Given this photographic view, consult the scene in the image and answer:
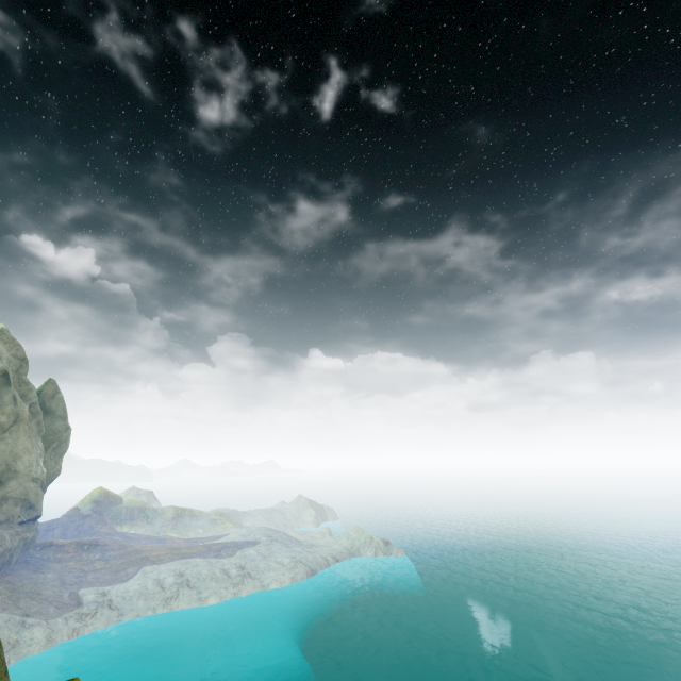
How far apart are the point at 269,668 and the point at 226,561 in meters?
18.1

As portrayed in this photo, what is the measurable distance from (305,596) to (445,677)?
18.7 m

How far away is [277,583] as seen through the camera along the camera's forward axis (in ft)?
143

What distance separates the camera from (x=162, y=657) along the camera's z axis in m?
31.0

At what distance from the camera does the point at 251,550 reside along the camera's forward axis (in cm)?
4994

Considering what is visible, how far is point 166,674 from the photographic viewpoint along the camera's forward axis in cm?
2872

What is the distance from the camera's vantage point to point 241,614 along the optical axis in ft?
124

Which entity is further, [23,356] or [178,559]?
[23,356]

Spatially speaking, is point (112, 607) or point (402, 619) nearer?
point (112, 607)

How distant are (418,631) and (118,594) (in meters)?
38.7

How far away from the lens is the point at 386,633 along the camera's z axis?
48.0 metres

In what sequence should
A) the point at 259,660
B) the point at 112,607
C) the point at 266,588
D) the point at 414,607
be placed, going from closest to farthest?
the point at 259,660 → the point at 112,607 → the point at 266,588 → the point at 414,607

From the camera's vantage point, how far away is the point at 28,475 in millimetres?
40625

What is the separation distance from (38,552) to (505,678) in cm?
5823

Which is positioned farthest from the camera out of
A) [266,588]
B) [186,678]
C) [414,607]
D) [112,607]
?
[414,607]

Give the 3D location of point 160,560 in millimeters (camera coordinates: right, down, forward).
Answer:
(-22926, 27930, 43281)

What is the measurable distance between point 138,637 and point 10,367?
3866 centimetres

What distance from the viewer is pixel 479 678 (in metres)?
39.7

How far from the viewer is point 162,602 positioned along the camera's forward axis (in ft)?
122

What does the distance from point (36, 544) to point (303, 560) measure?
35525mm

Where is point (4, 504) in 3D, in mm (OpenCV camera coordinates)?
(-37034, 18136, 37562)

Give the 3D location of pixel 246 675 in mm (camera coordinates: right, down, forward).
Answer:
(-8085, 28732, 29234)

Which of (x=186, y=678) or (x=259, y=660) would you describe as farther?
(x=259, y=660)
